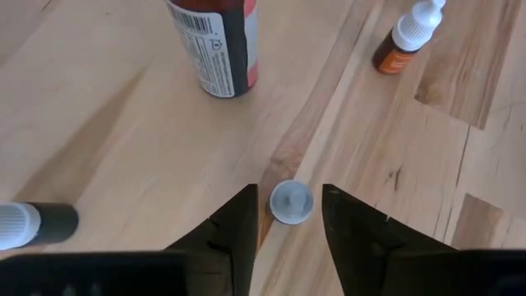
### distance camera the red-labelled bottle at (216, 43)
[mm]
~104 millimeters

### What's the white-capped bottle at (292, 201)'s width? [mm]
~22 millimeters

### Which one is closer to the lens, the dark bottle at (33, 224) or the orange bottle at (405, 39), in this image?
the dark bottle

